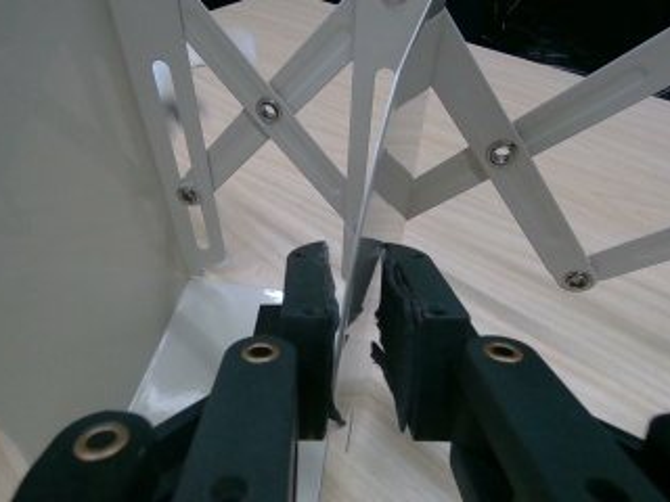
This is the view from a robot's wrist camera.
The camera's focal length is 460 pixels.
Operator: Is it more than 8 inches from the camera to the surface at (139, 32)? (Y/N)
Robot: N
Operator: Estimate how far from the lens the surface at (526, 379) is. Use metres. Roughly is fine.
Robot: 0.06 metres
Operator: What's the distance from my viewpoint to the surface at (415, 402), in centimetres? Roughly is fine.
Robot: 8 centimetres
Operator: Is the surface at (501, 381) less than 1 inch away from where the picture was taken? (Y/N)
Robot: N
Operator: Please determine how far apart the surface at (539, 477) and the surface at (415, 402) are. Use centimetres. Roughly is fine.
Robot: 3 centimetres
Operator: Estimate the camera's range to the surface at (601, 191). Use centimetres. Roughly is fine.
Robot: 30 centimetres
